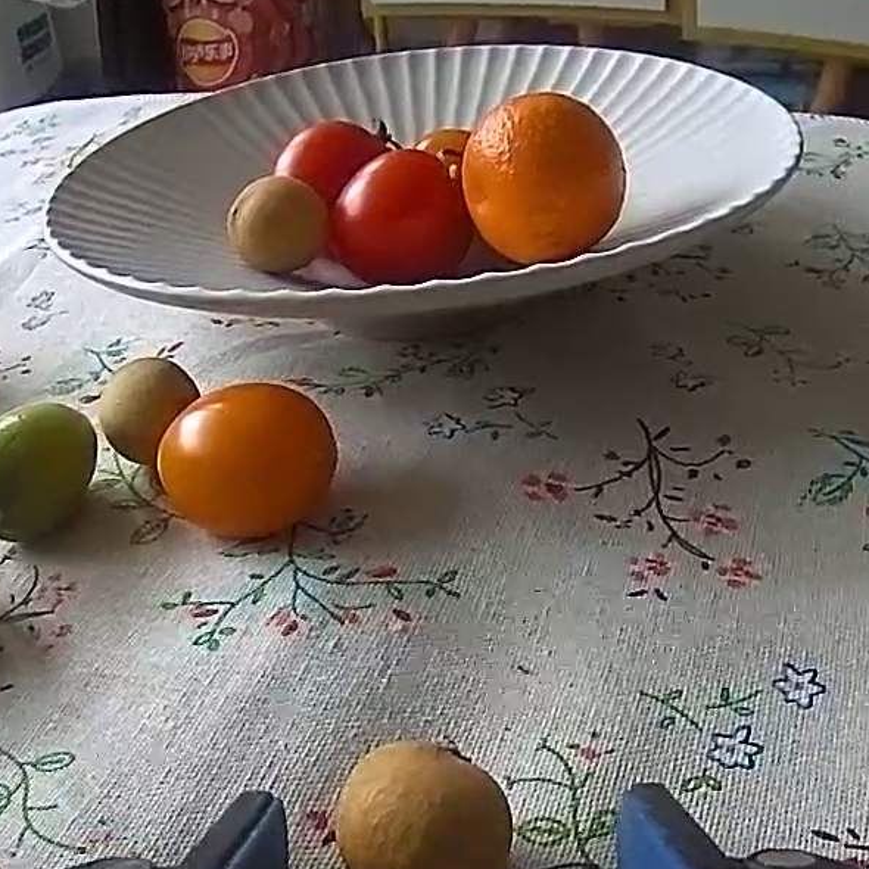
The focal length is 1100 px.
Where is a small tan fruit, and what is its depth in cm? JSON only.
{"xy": [421, 815], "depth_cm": 14.5}
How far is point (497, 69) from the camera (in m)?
0.358
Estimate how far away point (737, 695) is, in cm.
18.1
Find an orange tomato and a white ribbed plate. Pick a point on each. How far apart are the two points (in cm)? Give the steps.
Orange tomato: at (249, 457), depth ≈ 20.9 cm
White ribbed plate: at (707, 143), depth ≈ 29.5 cm
Offset across the image ≈ 15.1 cm
Depth offset = 29.5 - 20.9 = 8.6 cm
Total distance = √(offset across the image² + depth offset²) = √(15.1² + 8.6²) = 17.4 cm
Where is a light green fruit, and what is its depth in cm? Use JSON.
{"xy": [28, 470], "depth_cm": 21.9}
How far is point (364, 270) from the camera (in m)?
0.279
